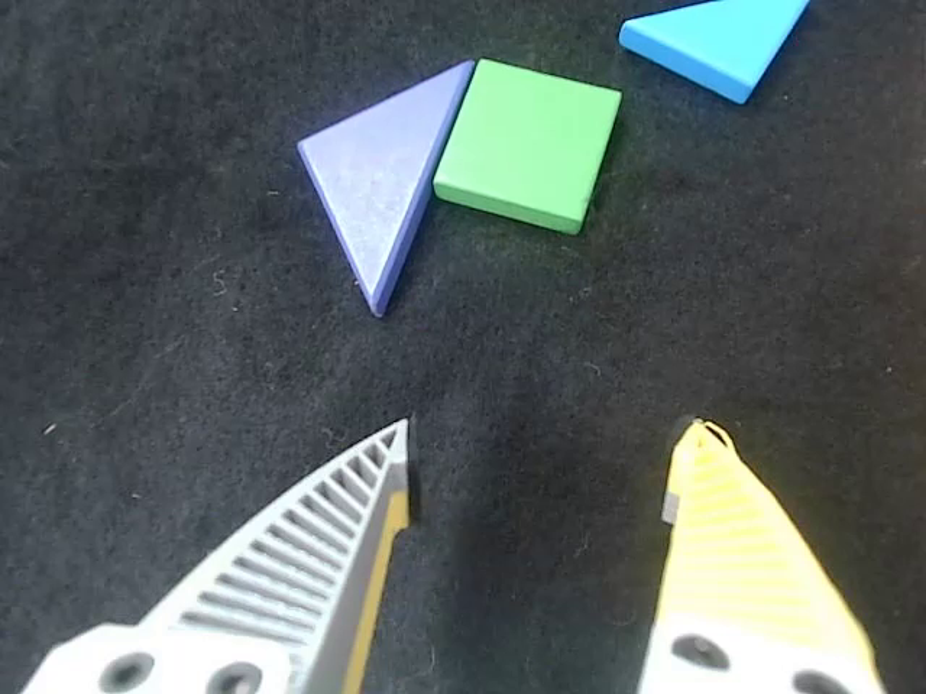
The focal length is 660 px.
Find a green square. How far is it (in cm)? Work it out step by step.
Pixel: (528, 142)
Opposite edges: (452, 123), (601, 165)
Size in the image = √((601 − 452)² + (165 − 123)²) = 155 px
True size ≈ 3.7 cm
Distance from the camera = focal length × true size ÷ size in the image = 660 × 3.7 ÷ 155 = 15.8 cm
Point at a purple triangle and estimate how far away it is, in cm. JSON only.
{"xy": [379, 180], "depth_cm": 16.1}
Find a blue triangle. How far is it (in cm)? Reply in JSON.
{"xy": [716, 35], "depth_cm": 16.1}
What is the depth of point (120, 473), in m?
0.160
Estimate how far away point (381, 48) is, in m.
0.173
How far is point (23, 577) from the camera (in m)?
0.158
